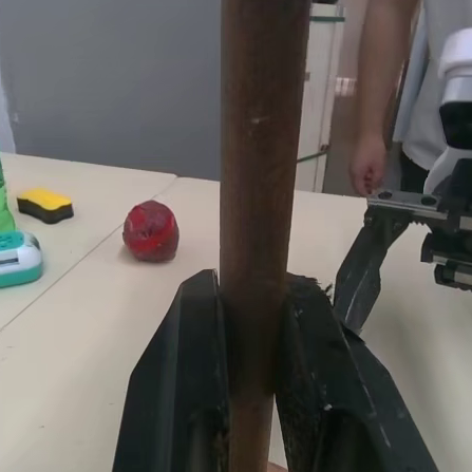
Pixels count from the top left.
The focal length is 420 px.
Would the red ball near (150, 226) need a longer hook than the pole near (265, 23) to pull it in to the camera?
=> yes
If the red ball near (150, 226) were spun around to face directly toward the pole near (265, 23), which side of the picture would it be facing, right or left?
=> right
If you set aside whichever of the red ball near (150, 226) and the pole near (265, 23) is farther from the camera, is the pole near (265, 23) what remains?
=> yes
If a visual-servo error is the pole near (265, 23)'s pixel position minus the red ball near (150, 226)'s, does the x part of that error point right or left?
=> right
